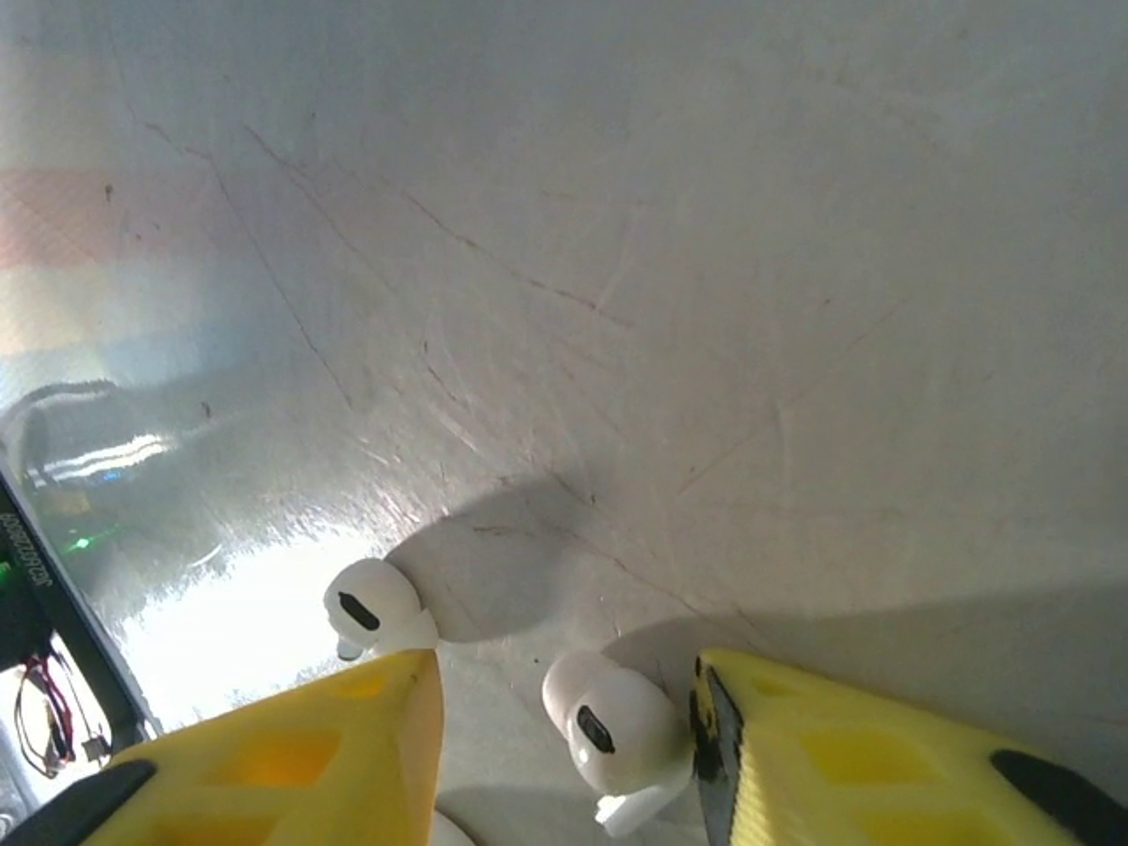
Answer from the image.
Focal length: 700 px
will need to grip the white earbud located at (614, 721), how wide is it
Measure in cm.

1.5 cm

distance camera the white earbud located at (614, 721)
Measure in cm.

9.2 cm

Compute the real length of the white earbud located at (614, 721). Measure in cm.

2.5 cm

